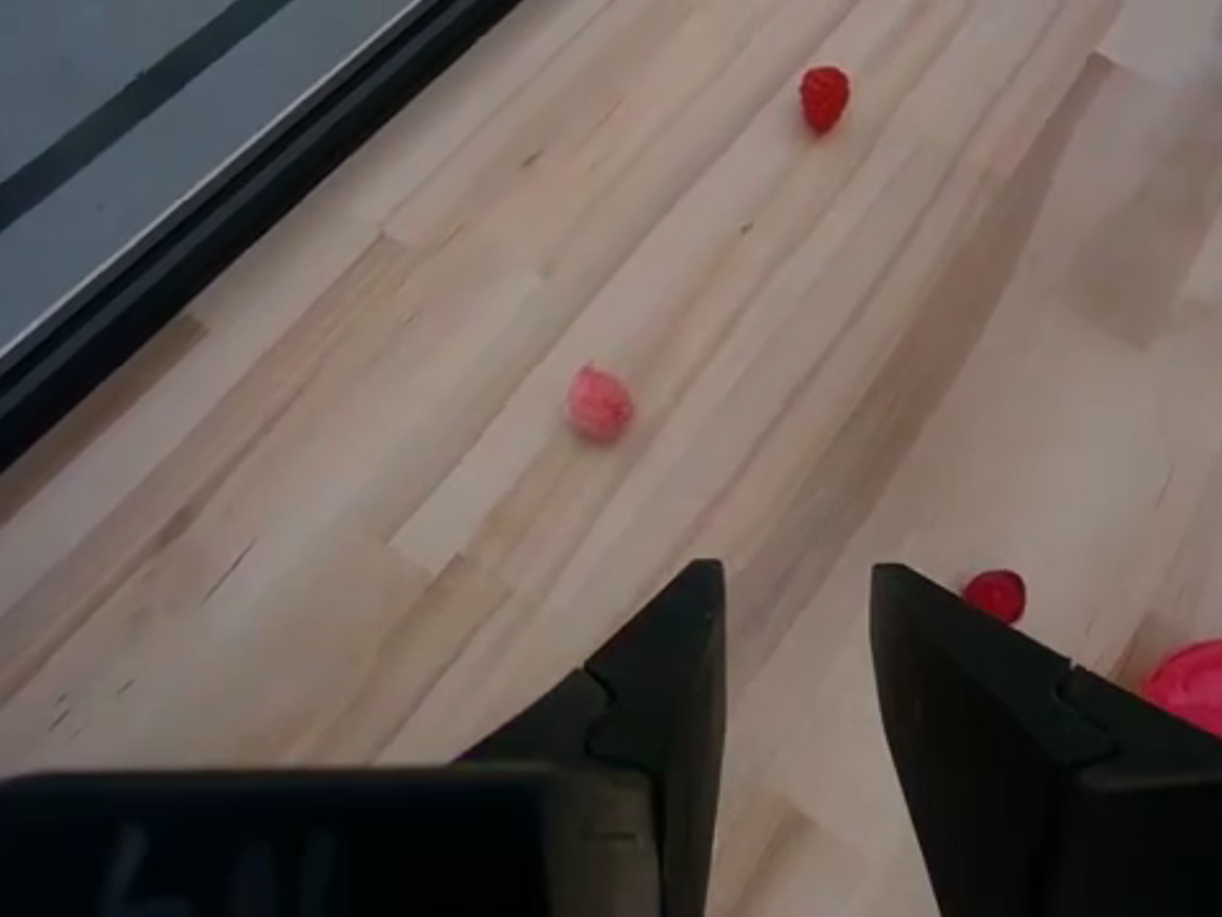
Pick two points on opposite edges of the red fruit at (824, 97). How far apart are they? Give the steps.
Physical size ≈ 2.8 cm
Endpoints: (824, 67), (824, 131)
Size in pixels = 131 − 67 = 64 px
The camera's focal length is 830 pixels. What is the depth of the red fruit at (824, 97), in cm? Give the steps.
Distance = focal length × physical size ÷ size in pixels = 830 × 2.8 ÷ 64 = 36.3 cm
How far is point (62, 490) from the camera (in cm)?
30.5
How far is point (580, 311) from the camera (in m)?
0.350
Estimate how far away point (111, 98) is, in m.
1.352
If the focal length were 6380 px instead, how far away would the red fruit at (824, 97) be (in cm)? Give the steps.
Distance = focal length × physical size ÷ size in pixels = 6380 × 2.8 ÷ 64 = 279.1 cm
